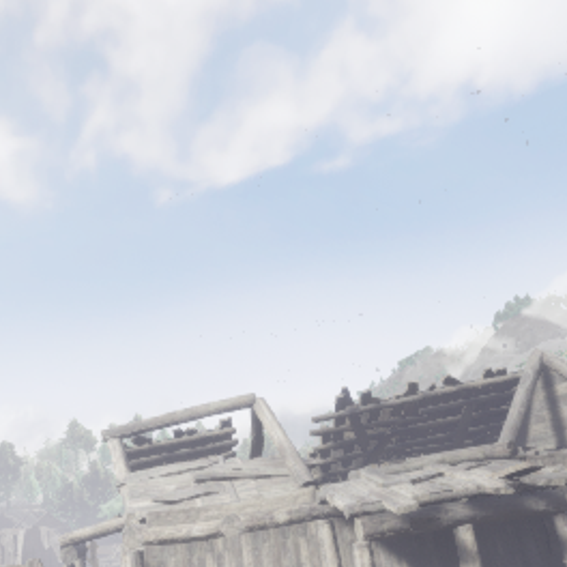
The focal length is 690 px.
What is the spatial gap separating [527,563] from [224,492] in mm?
7565

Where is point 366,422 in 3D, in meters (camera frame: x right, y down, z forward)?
(2.72, 4.95, 24.21)

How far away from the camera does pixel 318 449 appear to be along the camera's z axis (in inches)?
944

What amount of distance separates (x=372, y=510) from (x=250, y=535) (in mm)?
3397

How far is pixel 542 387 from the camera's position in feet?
80.8

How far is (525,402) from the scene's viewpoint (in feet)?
74.1

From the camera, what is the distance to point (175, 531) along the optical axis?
52.9 feet

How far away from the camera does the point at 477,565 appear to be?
15.1m

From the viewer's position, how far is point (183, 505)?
1682 cm

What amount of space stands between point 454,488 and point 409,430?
31.1 feet

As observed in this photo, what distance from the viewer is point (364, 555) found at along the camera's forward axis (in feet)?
48.4

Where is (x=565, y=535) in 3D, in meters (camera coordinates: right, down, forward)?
(6.03, 5.68, 15.86)

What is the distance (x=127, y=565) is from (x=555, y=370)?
14.9 metres

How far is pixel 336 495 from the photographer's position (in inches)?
640

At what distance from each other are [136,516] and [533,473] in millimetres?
9355

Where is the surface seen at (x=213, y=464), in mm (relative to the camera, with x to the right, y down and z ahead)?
(-1913, 5135, 18669)

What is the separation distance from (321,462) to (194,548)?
894cm

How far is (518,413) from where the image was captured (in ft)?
72.8
